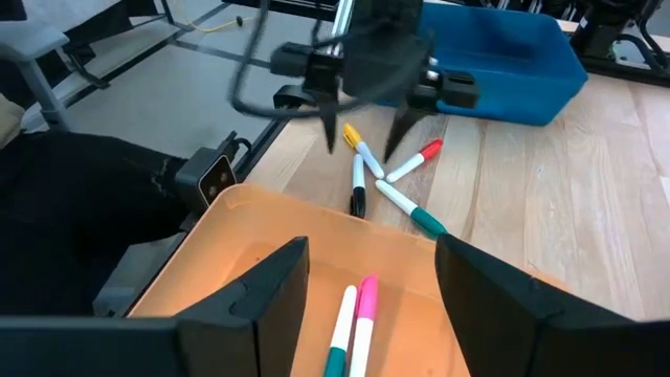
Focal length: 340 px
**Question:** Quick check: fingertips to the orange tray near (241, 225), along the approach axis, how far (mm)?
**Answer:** 159 mm

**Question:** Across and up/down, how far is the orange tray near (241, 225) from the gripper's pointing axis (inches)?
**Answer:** Left: 3.6 in, then down: 2.8 in

